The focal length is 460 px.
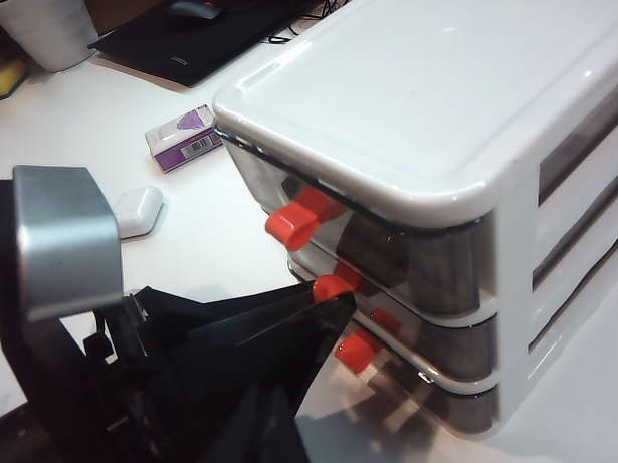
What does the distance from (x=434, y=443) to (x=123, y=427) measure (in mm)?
149

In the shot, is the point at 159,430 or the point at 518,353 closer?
the point at 159,430

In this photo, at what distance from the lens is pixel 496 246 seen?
13.1 centimetres

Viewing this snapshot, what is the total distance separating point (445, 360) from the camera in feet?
0.579

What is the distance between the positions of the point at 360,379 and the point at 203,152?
31.4 cm

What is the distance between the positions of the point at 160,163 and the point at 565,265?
0.388 metres

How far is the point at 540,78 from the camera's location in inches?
5.41

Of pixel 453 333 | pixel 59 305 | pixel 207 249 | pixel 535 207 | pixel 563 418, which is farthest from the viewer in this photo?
pixel 207 249

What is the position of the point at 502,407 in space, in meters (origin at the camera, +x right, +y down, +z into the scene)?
(0.086, 0.078, 0.205)

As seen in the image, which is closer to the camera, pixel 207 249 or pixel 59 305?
pixel 59 305

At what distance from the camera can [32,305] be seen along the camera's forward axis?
112 millimetres

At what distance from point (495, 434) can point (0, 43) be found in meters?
1.087

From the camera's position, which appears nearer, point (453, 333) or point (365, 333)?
point (453, 333)

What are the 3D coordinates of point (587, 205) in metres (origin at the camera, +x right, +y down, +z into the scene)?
(0.102, -0.010, 0.168)

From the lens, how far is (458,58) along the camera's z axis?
16.0 centimetres

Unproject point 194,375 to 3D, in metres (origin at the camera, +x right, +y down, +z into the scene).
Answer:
(-0.038, 0.048, 0.154)

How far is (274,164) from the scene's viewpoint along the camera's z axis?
0.546 ft

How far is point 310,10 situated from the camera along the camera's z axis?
69.6 centimetres

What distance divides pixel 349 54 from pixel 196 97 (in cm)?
45.1

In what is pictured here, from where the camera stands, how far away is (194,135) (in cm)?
46.9

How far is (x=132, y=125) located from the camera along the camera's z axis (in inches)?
23.29

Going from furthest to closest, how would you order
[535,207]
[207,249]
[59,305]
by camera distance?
[207,249], [535,207], [59,305]

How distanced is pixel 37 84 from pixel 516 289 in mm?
933
